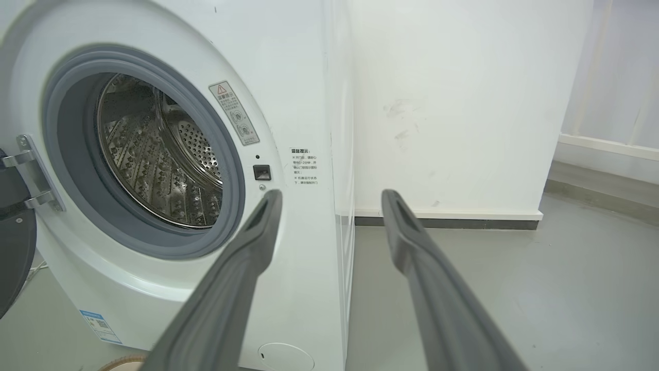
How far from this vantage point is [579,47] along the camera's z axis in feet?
2.248

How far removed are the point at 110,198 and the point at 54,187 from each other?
8.3cm

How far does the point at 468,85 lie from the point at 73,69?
2.970 ft

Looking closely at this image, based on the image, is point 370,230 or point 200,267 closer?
point 200,267

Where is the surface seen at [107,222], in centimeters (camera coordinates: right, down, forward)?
(-38.6, 7.0, 43.5)

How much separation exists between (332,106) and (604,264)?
1.040 meters

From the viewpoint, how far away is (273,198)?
101mm

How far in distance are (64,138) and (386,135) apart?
31.33 inches

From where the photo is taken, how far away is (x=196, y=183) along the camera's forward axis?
2.418 ft

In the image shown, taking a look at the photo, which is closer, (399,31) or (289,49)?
(289,49)

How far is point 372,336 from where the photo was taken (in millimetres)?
616

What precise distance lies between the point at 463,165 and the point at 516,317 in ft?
1.549

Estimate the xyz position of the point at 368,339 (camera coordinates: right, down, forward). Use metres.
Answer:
(0.099, 0.379, 0.610)

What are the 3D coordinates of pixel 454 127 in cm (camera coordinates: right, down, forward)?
(41.5, -18.3, 83.0)

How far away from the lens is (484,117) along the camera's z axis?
804 millimetres

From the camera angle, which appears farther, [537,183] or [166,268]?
[537,183]

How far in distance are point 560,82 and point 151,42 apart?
1.017 m

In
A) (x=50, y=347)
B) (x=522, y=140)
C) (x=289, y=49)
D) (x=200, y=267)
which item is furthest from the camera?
(x=522, y=140)

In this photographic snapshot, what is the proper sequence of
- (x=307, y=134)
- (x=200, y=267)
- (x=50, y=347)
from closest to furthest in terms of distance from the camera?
(x=307, y=134), (x=200, y=267), (x=50, y=347)

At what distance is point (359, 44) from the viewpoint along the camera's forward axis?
0.760 metres

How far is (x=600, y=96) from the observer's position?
3.583 ft

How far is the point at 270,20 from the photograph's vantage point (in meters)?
0.249

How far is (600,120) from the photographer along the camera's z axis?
1120 millimetres
